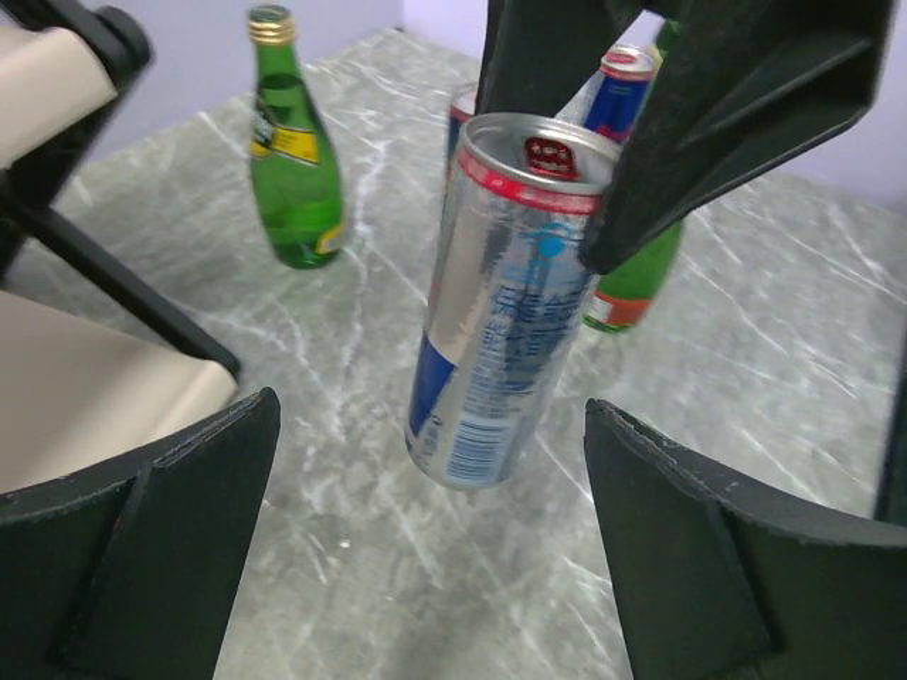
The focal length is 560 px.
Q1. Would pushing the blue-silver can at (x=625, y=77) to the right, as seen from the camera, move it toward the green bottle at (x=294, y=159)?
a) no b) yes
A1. a)

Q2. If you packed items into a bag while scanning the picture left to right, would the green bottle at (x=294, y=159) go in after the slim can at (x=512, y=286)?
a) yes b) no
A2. b)

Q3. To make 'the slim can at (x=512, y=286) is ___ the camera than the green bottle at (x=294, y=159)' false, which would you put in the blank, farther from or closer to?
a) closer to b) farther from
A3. b)

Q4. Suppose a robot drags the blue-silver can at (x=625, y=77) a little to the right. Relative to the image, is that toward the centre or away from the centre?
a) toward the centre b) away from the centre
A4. b)

